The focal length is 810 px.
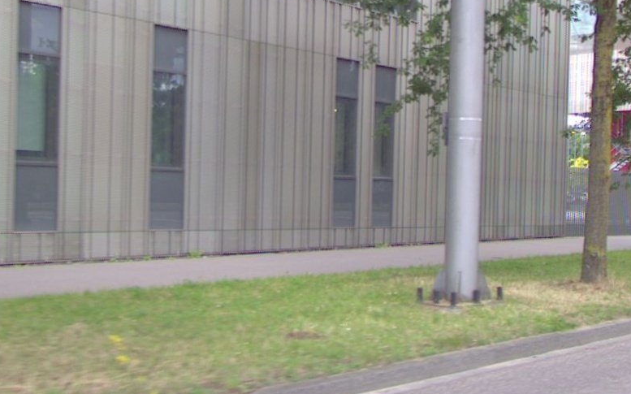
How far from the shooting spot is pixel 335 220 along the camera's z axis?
59.5ft

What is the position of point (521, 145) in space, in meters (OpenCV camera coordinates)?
(5.78, -1.38, 23.14)

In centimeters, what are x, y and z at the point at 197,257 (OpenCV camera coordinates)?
(-218, 108, 1478)

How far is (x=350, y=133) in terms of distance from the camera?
18.6m

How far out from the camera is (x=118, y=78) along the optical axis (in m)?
14.1

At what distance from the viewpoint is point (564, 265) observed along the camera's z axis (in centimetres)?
1587

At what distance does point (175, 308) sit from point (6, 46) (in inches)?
238

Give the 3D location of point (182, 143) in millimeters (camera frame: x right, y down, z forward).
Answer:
(-2545, -981, 15223)

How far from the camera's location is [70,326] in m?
7.76

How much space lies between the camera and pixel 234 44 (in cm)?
1592

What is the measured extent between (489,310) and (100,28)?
27.5 feet

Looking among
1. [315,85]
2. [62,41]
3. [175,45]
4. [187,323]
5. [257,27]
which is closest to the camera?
[187,323]

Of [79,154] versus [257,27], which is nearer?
[79,154]

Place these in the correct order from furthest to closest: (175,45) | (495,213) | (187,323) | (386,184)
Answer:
(495,213)
(386,184)
(175,45)
(187,323)

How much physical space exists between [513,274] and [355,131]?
19.9ft

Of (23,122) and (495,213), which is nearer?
(23,122)

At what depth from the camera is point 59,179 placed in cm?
1340

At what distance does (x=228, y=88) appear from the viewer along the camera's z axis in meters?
15.9

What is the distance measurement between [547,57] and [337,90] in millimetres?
8849

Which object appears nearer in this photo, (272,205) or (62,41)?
(62,41)

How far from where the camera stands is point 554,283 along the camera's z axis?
1221 cm

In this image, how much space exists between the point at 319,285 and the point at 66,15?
6.21 metres

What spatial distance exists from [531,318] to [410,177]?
35.7ft
